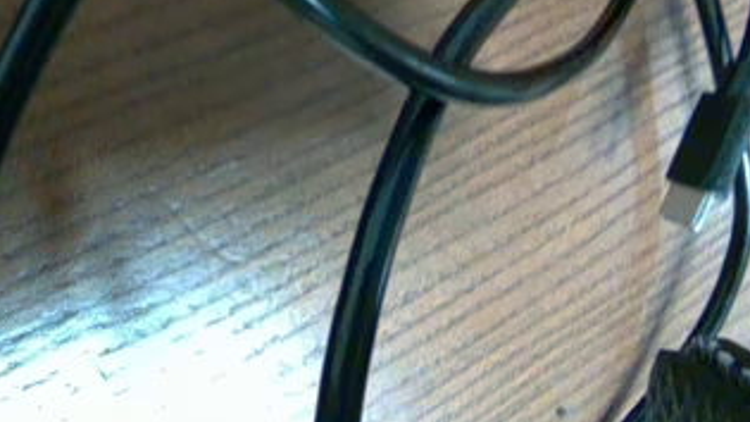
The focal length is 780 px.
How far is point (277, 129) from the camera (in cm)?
12.0
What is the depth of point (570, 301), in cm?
15.7
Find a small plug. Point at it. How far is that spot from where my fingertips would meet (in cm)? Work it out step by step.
Where the fingertips would meet: at (300, 384), depth ≈ 9.5 cm
Small plug: at (708, 158), depth ≈ 14.7 cm
Forward = object depth − fingertip depth = 14.7 − 9.5 = 5.2 cm
Right of the fingertips ≈ 7.7 cm
Down from the fingertips ≈ -2.4 cm
Distance = √(forward² + right² + down²) = √(5.2² + 7.7² + (-2.4)²) = 9.6 cm
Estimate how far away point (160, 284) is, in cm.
11.5
